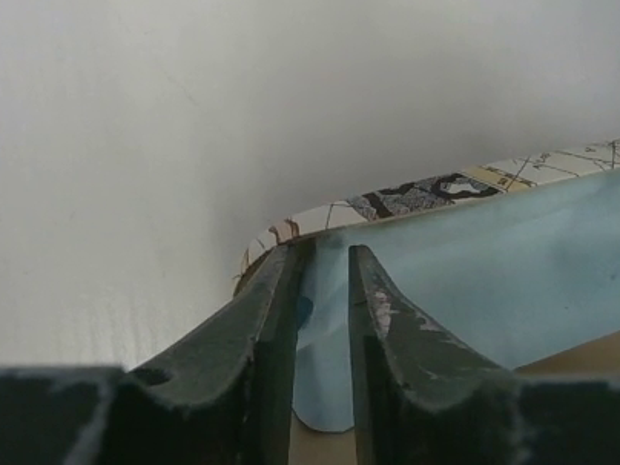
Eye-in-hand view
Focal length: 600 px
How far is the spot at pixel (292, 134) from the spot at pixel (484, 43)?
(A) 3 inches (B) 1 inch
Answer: (A) 3 inches
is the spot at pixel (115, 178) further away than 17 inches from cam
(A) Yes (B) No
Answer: (B) No
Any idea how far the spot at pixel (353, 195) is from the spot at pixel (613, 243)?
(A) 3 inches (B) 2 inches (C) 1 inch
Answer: (A) 3 inches
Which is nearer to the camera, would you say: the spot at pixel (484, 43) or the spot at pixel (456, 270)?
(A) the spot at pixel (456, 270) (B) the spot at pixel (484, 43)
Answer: (A) the spot at pixel (456, 270)
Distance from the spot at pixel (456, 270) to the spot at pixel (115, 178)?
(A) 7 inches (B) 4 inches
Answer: (B) 4 inches
